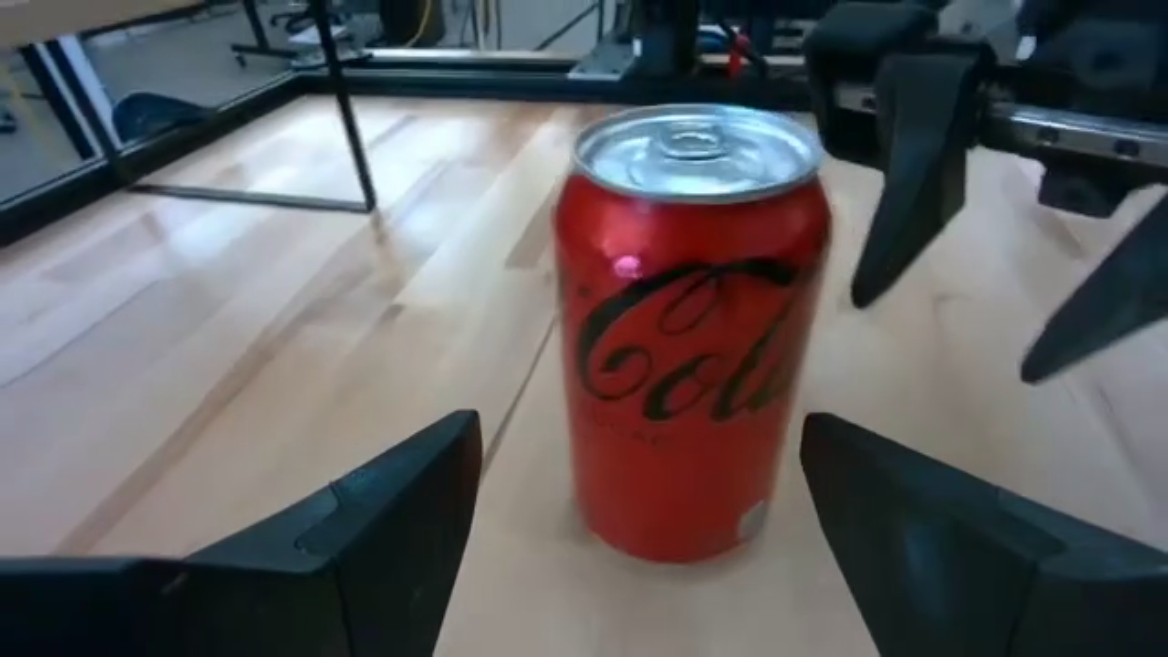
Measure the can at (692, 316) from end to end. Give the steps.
Real span ≈ 12.9 cm
Edges: (692, 104), (692, 561)
Span in the image = 561 - 104 = 457 px
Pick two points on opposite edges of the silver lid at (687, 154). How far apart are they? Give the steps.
Real span ≈ 5.2 cm
Edges: (575, 154), (820, 154)
Span in the image = 820 - 575 = 245 px
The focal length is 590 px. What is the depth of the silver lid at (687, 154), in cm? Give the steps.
Depth = focal length × real span / span in the image = 590 × 5.2 / 245 = 12.5 cm
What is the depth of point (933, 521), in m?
0.072
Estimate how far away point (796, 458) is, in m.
0.215
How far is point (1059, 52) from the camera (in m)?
0.171
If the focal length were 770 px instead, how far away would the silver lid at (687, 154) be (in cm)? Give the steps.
Depth = focal length × real span / span in the image = 770 × 5.2 / 245 = 16.3 cm
